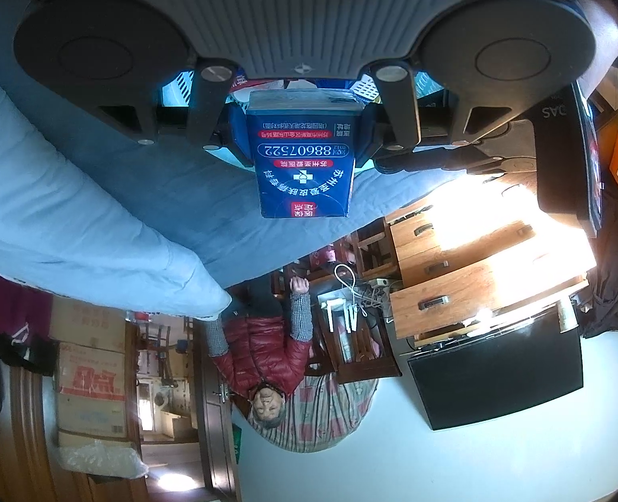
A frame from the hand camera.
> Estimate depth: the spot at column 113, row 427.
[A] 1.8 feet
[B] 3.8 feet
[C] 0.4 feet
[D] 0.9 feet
B
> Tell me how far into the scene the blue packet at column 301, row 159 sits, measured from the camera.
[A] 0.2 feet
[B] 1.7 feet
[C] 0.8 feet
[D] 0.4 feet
D
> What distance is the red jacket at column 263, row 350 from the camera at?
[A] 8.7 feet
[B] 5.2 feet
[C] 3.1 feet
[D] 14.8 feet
B
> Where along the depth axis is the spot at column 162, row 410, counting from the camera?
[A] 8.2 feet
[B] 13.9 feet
B
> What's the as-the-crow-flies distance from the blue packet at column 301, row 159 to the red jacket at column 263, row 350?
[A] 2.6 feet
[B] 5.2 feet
B
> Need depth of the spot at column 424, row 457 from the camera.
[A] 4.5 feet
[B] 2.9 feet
A
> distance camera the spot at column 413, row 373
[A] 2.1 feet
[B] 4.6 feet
B
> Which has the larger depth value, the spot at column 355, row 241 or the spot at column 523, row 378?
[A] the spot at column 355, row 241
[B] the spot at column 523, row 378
A
